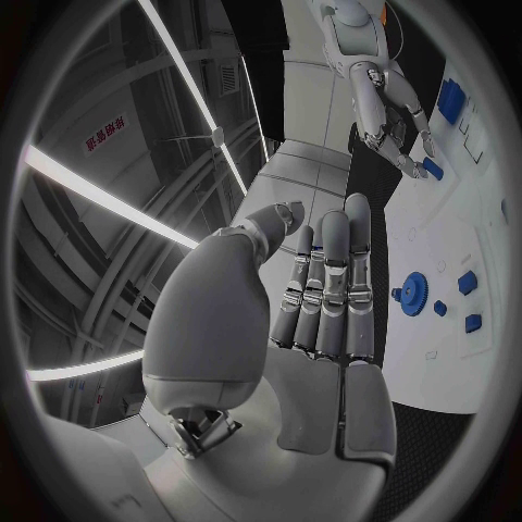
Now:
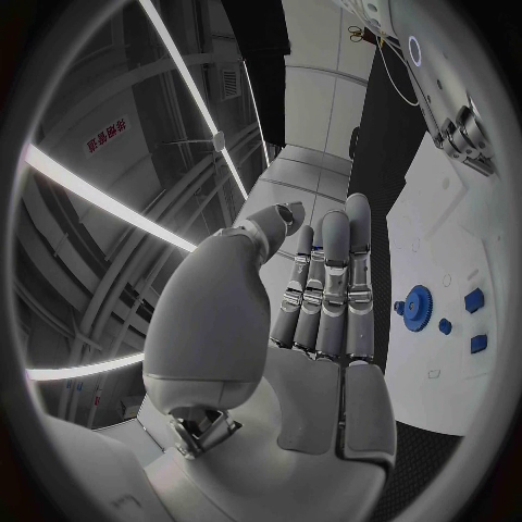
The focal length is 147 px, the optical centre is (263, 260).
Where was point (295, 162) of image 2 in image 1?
[294, 157]
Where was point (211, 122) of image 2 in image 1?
[210, 118]
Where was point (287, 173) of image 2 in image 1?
[286, 168]
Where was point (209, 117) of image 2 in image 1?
[208, 113]
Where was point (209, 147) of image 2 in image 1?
[208, 143]
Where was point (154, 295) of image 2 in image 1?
[155, 292]
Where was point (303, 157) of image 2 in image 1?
[302, 151]
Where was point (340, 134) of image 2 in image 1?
[339, 129]
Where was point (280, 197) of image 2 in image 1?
[279, 192]
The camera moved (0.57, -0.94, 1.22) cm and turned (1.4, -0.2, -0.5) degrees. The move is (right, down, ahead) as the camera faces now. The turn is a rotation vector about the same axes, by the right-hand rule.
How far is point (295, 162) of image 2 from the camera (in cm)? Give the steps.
Match in image 1: (294, 157)
Lens distortion: too large to triangulate
Estimated depth: about 224.6 cm
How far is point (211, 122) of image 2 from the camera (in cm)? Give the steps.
Match in image 1: (210, 118)
Lens distortion: too large to triangulate
Estimated depth: about 157.9 cm
